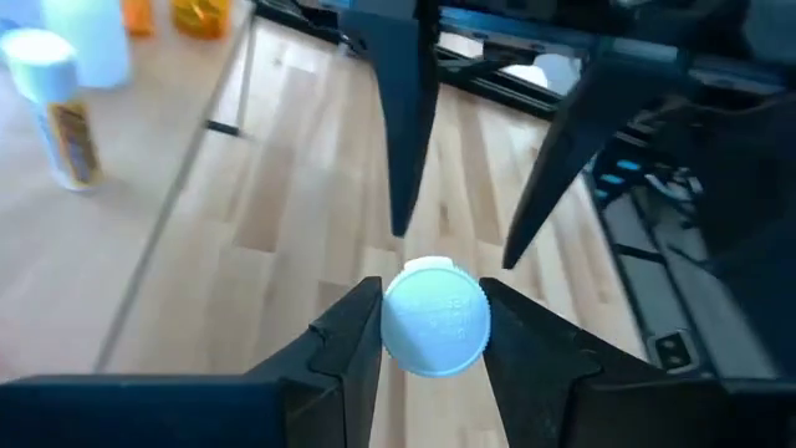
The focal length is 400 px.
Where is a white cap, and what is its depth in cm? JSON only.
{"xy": [435, 309], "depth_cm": 9.1}
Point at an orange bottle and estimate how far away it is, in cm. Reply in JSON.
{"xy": [139, 23], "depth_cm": 25.5}
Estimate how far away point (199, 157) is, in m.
0.402
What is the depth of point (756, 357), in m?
1.966
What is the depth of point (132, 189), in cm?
19.9
